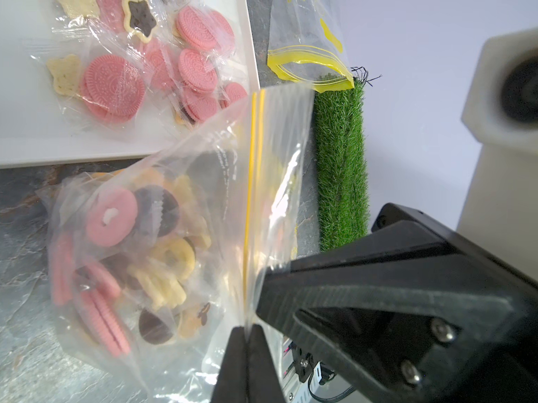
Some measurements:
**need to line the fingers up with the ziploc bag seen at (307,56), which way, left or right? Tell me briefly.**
My answer: right.

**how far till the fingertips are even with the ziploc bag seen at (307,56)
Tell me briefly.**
347 millimeters along the approach axis.

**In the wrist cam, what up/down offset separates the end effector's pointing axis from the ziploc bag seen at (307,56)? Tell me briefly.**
Around 117 millimeters up, I think.

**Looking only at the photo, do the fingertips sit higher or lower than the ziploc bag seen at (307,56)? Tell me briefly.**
The fingertips are lower in the photo.

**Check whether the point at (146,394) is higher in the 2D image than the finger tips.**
No.

